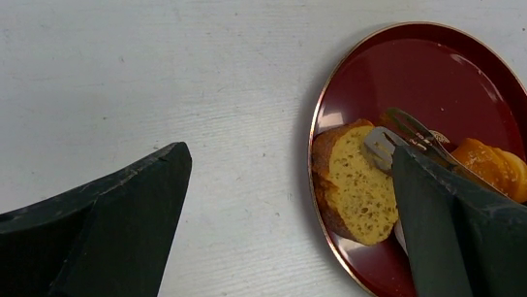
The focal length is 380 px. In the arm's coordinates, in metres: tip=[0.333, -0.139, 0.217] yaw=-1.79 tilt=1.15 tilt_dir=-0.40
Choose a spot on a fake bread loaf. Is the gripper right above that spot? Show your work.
Fake bread loaf: pixel (356, 199)
Going straight down, the gripper lands at: (212, 179)
Gap right in the picture ≈ 0.126 m
Gap up in the picture ≈ -0.016 m
Picture right, in the arm's axes = (cos(yaw), sin(yaw)) = (cos(-1.79), sin(-1.79)) = (-0.217, -0.976)
Picture up, in the arm's axes = (-sin(yaw), cos(yaw)) = (0.976, -0.217)
Move = gap right · picture right + gap up · picture up = 0.126 · (-0.217, -0.976) + (-0.016) · (0.976, -0.217) = (-0.043, -0.120) m
Goal = tip + move = (0.333, -0.139) + (-0.043, -0.120) = (0.290, -0.259) m
Distance to move = √((-0.043)² + (-0.120)²) = 0.127 m
Lined up (within 0.02 m)? 0.127 ≥ 0.02, so no
